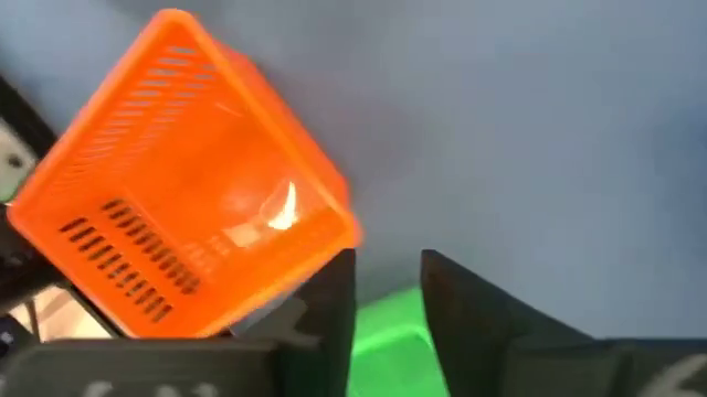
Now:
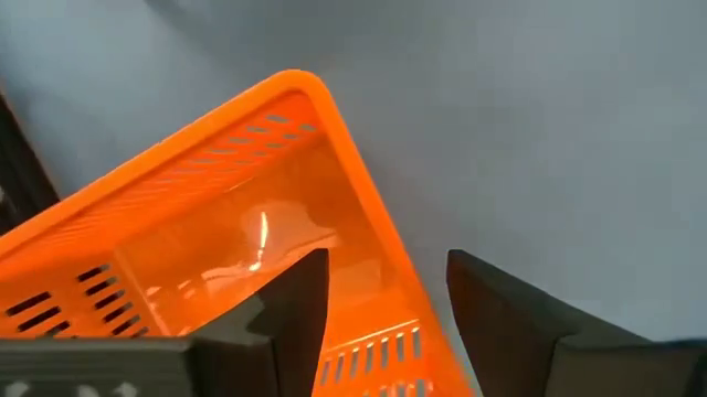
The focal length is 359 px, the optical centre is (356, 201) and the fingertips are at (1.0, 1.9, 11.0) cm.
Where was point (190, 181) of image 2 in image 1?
[139, 125]
